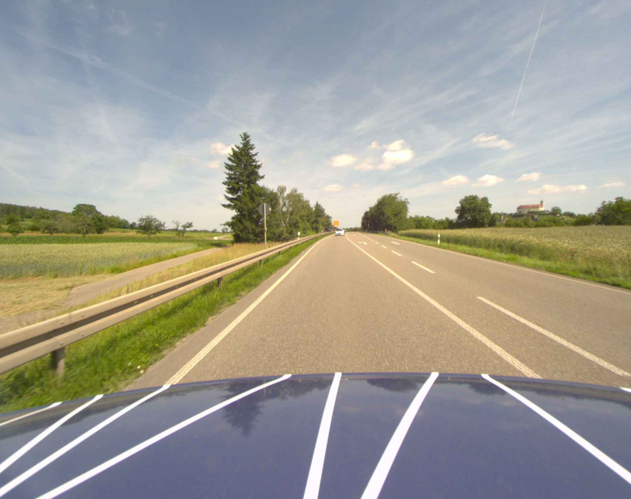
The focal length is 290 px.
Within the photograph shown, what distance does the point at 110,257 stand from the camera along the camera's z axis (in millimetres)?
24552

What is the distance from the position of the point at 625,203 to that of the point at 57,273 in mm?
92904

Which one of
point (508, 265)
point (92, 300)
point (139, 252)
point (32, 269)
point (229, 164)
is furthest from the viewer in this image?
point (229, 164)

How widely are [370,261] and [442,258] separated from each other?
13.0 ft

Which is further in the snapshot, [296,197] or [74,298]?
[296,197]

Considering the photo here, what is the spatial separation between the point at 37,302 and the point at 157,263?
1479 cm

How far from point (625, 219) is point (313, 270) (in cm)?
8873

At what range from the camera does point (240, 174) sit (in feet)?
180

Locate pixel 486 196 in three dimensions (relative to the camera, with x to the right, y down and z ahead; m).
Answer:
(40.87, -12.67, 64.44)

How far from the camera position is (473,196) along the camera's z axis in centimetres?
6438

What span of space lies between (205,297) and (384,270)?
6.56 metres

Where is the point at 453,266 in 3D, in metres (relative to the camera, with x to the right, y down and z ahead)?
(5.79, 0.69, 11.55)

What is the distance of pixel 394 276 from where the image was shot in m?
9.24

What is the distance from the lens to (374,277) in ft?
31.0

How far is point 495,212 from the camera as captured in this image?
62.7m

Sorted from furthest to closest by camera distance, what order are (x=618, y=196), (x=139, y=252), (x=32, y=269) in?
(x=618, y=196), (x=139, y=252), (x=32, y=269)

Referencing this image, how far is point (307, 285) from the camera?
27.9 feet

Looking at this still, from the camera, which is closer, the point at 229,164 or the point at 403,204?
the point at 229,164

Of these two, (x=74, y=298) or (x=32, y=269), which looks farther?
(x=32, y=269)

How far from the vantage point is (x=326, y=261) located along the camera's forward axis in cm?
1403

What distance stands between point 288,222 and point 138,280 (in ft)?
137

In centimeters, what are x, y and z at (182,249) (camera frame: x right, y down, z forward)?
(-1768, -16, 4016)

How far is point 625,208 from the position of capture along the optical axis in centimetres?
5527
